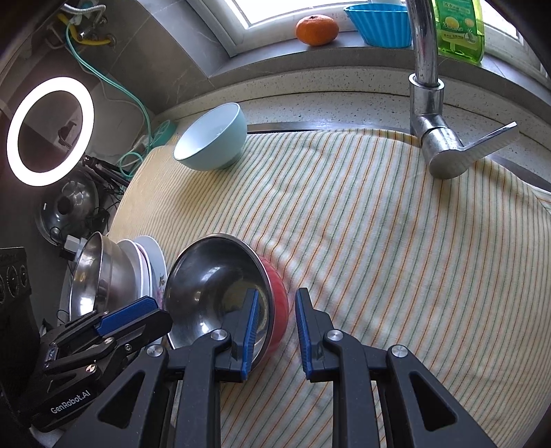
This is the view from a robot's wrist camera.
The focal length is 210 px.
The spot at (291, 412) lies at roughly 0.14 m from the camera.
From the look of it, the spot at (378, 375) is 0.06 m from the camera.
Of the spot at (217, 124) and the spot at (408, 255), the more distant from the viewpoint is the spot at (217, 124).
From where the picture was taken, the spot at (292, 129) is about 0.30 m away.
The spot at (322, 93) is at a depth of 0.31 m.
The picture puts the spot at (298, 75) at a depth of 0.29 m.
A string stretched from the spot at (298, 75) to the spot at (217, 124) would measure 0.18 m.
